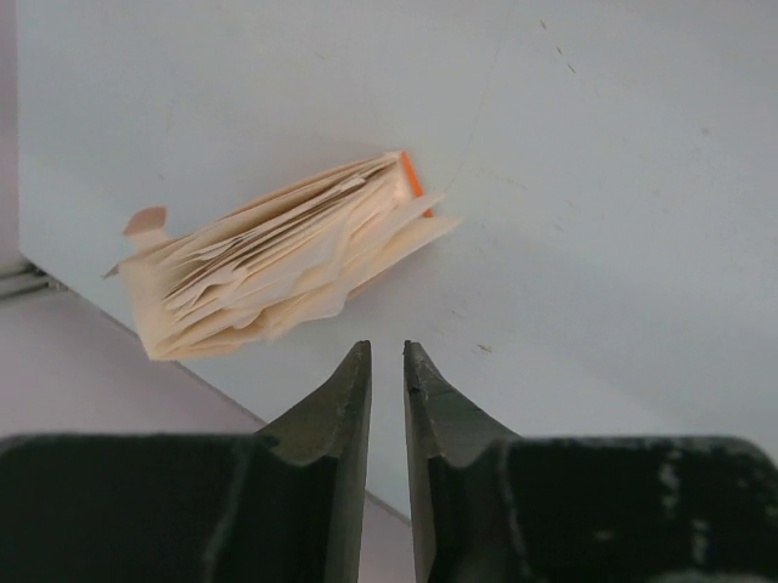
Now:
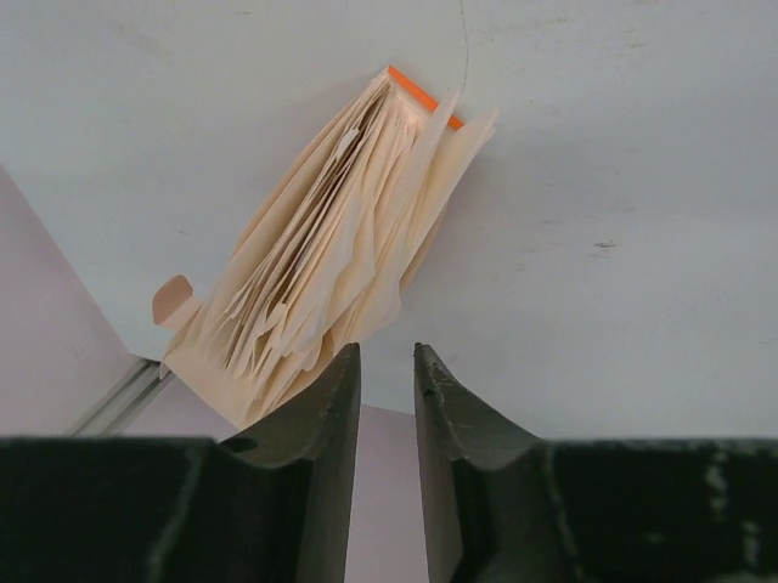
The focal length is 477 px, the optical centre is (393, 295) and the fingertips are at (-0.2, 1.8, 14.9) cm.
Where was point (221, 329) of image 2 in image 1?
[185, 265]
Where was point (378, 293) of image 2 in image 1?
[328, 294]
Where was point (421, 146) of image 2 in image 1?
[398, 215]
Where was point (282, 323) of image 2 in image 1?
[238, 283]
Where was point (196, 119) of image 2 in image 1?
[234, 100]
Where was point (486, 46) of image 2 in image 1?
[472, 177]
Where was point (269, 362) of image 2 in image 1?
[206, 308]
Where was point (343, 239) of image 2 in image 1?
[323, 244]
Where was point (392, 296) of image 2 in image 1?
[338, 301]
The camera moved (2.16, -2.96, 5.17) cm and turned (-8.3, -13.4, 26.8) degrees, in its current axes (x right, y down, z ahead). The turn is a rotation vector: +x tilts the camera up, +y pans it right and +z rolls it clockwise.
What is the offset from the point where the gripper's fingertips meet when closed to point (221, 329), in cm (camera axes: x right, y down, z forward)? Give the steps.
Same point in image 1: (185, 265)
Lens distortion: small
With the camera's turn undone = (185, 265) rotated by (8.3, 13.4, -26.8) degrees = (296, 268)
Parallax in x = 296 - 221 = 75 px
Pixels from centre = 296 - 393 = -97 px
Depth = (focal length * move right - pixels from centre * move ahead) / parallax = (477 * 2.16 - (-97) * 5.17) / 75 = (1030.32 - (-501.49)) / 75 = 1531.81 / 75 = 20.4 cm
Right of the camera = (x - centre x) * depth / focal length = (221 - 393) * 20.4 / 477 = -7.4 cm
Down from the camera = (y - centre y) * depth / focal length = (329 - 295) * 20.4 / 477 = 1.5 cm
Offset = (right, down, depth) - fingertips = (-7.4, 1.5, 20.4) - (-0.2, 1.8, 14.9) = (-7.2, -0.3, 5.5) cm
Between the fingers? no
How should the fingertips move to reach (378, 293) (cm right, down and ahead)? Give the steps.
Same point in image 1: (328, 294)
Lens distortion: small
With the camera's turn undone = (328, 294) rotated by (8.3, 13.4, -26.8) degrees = (427, 231)
Parallax in y = 231 - 293 = -62 px
Pixels from centre = 231 - 295 = -64 px
Depth = (focal length * move down - pixels from centre * move ahead) / parallax = (477 * (-2.96) - (-64) * 5.17) / (-62) = (-1411.92 - (-330.88)) / (-62) = -1081.04 / (-62) = 17.4 cm
Right of the camera = (x - centre x) * depth / focal length = (378 - 393) * 17.4 / 477 = -0.5 cm
Down from the camera = (y - centre y) * depth / focal length = (293 - 295) * 17.4 / 477 = -0.1 cm
Offset = (right, down, depth) - fingertips = (-0.5, -0.1, 17.4) - (-0.2, 1.8, 14.9) = (-0.3, -1.9, 2.5) cm
Between the fingers? no
